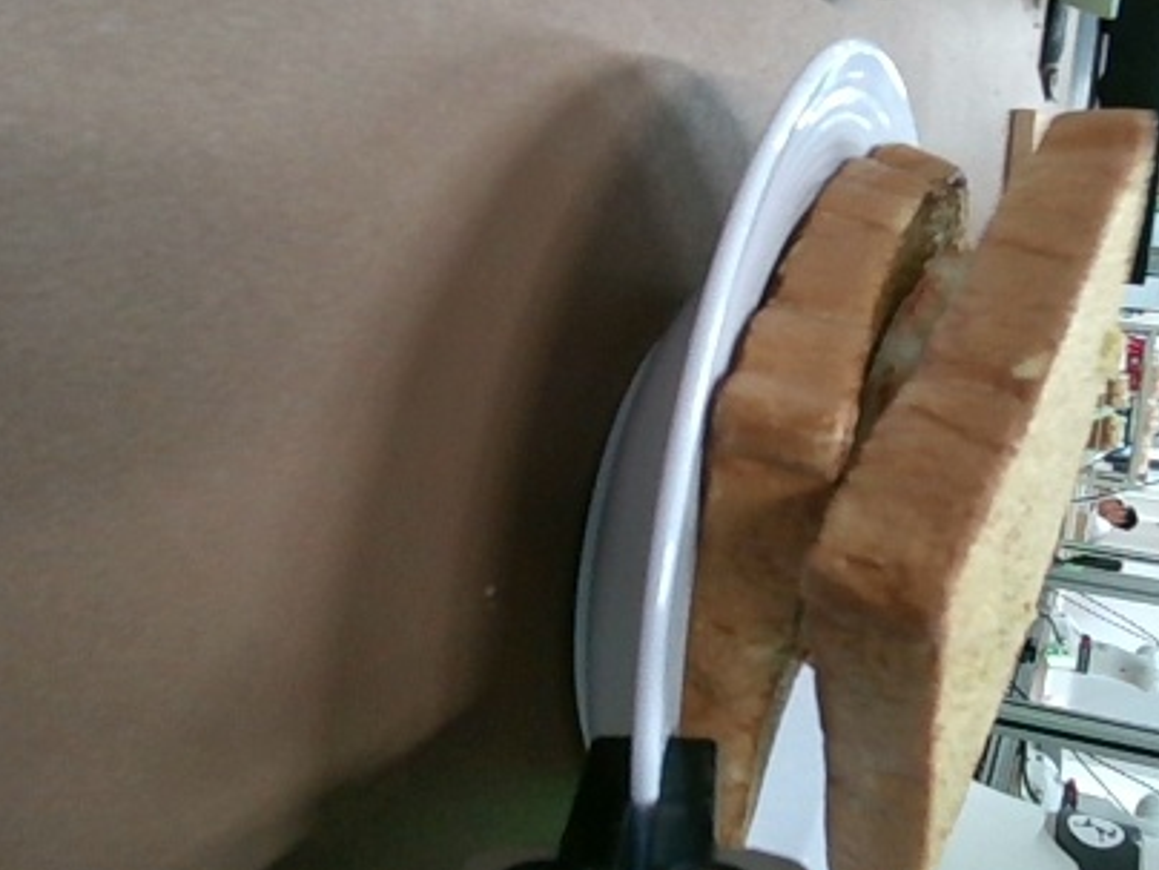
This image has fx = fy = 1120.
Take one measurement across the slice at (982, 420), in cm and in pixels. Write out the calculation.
Real span ≈ 13.6 cm
Endpoints: (826, 838), (1098, 112)
Apparent span = √((1098 − 826)² + (838 − 112)²) = 775 px
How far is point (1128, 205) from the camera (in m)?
0.195
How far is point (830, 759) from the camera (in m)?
0.159
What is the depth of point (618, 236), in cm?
19.8
